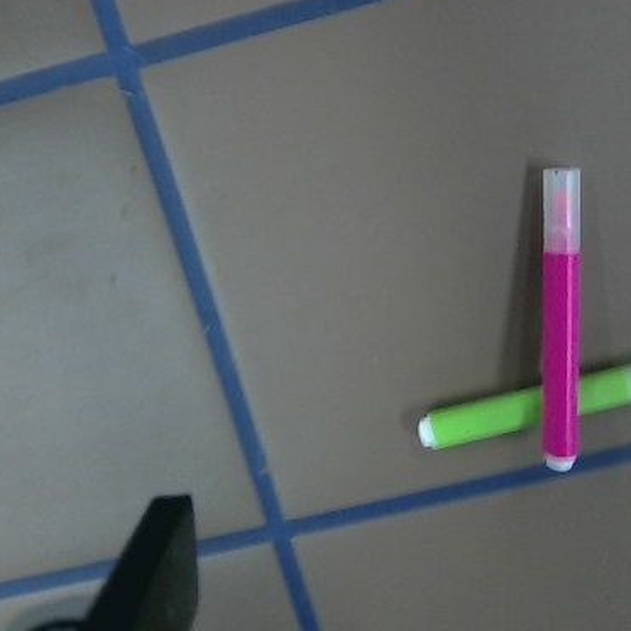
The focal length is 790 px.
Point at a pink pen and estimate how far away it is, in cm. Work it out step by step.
Pixel: (560, 327)
Opposite edges: (560, 170), (560, 471)
Span in pixels = 471 - 170 = 301 px
True span: about 13.3 cm
Distance from the camera = focal length * true span / span in pixels = 790 * 13.3 / 301 = 34.9 cm
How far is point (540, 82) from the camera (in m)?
0.333
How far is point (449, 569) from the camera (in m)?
0.401
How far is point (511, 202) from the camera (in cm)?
34.8
